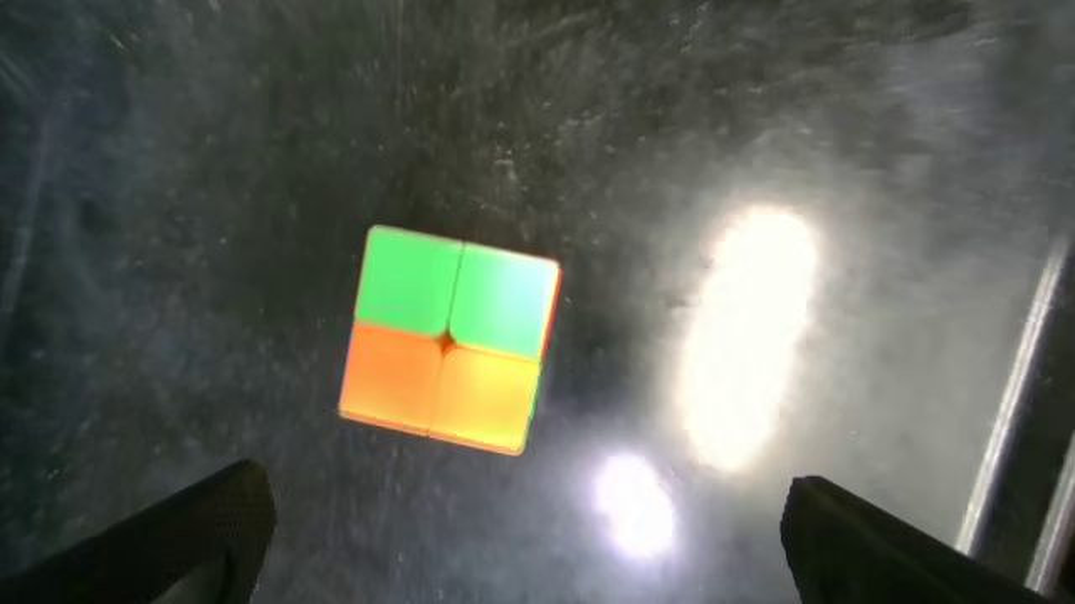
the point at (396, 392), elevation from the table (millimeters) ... 51
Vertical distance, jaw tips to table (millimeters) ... 101
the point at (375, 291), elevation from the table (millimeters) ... 52
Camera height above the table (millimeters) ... 198
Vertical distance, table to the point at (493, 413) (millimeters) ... 49
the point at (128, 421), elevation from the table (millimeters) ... 0
